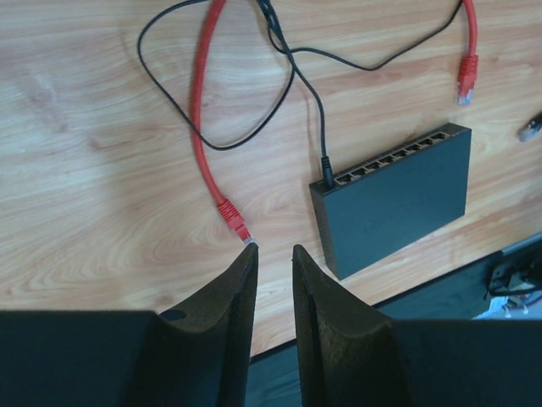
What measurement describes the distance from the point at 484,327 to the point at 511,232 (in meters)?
0.53

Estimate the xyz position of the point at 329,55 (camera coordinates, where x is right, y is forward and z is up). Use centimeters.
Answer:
(3.8, 24.1, 11.0)

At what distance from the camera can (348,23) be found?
0.24 meters

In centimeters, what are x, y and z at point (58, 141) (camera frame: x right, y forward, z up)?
(-13.4, 20.0, 4.0)

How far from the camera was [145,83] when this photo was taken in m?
0.20

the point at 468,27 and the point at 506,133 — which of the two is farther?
the point at 506,133

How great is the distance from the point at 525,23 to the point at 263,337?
0.40 meters

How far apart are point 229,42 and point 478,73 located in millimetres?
238

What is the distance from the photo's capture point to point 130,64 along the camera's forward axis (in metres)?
0.20

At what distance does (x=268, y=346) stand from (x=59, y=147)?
0.905 feet

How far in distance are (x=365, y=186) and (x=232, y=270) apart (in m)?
0.20

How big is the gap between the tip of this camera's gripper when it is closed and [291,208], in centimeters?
14.3

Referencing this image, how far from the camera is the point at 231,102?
0.755ft

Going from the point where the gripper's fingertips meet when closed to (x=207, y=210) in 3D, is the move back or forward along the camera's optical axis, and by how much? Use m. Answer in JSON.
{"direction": "forward", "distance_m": 0.110}

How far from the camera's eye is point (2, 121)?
18.5 centimetres

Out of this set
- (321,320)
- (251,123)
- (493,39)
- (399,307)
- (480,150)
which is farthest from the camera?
(399,307)

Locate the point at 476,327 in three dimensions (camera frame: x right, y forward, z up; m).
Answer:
(0.020, 0.033, -0.012)

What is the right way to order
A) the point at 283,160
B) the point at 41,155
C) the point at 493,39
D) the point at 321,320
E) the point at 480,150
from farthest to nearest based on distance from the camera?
the point at 480,150 → the point at 493,39 → the point at 283,160 → the point at 41,155 → the point at 321,320

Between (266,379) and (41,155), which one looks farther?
(266,379)

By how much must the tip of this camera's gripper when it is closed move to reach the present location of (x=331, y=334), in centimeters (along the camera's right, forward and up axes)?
(1.1, -9.3, -0.2)

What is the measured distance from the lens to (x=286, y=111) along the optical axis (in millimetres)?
249

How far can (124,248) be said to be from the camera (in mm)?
247

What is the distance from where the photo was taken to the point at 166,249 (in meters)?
0.26

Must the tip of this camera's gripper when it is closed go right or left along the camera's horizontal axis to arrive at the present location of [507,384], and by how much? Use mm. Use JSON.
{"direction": "right", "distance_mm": 22}

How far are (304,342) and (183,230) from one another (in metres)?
0.19

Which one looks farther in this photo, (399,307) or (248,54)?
(399,307)

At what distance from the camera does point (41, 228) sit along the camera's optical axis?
217mm
